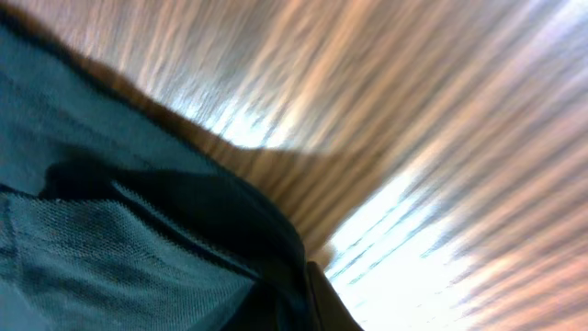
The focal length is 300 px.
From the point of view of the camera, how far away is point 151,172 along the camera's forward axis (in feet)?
0.303

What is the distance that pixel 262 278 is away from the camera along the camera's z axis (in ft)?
0.252

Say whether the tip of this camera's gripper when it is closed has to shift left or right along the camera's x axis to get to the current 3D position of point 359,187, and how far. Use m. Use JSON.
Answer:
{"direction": "right", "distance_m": 0.019}

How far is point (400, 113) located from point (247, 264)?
0.062 m

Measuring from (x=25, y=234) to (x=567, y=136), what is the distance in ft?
0.568

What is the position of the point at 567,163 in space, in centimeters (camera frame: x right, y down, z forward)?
(6.4, 0.0, 6.8)

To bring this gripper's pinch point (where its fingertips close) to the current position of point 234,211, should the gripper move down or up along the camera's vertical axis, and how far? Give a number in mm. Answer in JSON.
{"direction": "up", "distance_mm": 21}

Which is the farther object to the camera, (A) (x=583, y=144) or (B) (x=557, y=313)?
(B) (x=557, y=313)

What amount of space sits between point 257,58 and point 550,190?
7.8 centimetres

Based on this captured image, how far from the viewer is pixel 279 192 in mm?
90

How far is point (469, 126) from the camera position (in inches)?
2.71

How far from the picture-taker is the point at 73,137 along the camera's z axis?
92 mm

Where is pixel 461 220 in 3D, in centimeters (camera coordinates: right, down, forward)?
(4.7, 1.5, 8.1)

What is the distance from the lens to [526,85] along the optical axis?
0.205 ft

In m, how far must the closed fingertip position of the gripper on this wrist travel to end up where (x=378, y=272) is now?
0.029

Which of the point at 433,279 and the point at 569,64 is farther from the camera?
the point at 433,279

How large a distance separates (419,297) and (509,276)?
0.089ft

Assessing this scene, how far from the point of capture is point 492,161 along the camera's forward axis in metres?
0.072

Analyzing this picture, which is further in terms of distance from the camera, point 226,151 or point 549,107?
point 226,151

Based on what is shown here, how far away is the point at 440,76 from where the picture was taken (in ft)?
0.214

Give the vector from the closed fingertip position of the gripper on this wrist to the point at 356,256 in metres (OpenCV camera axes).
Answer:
(0.021, -0.006, 0.001)

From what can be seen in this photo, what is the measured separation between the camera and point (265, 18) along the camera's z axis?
0.220 ft

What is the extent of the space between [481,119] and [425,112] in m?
0.012

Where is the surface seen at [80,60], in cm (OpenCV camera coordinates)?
(-5.8, -2.9, 8.2)
